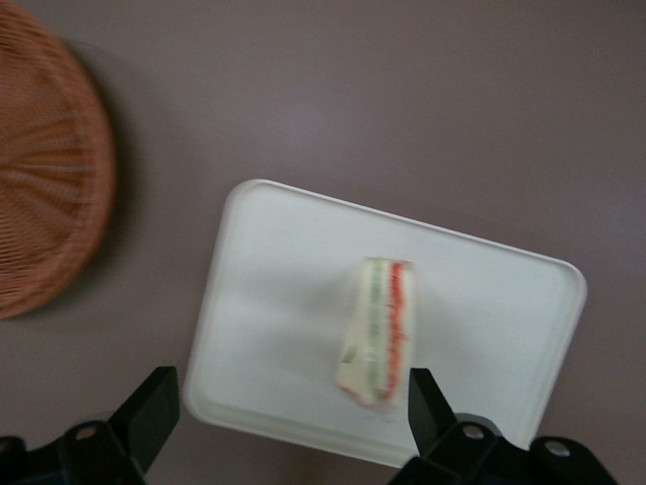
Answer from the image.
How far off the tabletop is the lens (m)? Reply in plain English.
The camera is at 0.400 m.

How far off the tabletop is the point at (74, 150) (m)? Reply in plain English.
It's 0.017 m up.

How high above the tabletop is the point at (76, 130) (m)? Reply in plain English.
Its height is 0.017 m.

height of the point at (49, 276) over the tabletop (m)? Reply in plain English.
It's 0.048 m up.

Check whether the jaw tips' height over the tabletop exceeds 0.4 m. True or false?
False

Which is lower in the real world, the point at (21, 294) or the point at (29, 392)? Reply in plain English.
It's the point at (29, 392).

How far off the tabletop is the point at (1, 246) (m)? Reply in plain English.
Its height is 0.016 m.

